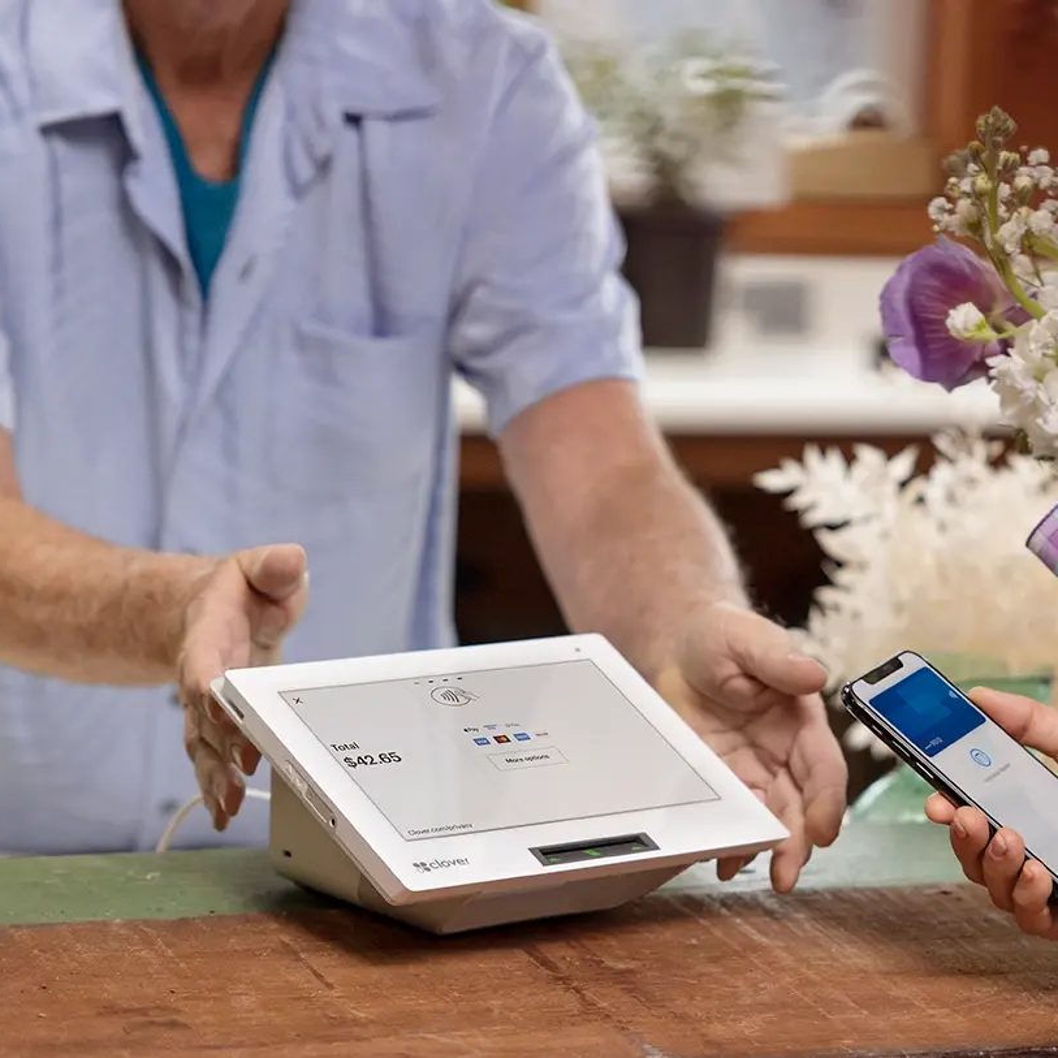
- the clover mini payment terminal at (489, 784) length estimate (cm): 21
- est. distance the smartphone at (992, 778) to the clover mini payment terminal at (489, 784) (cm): 20
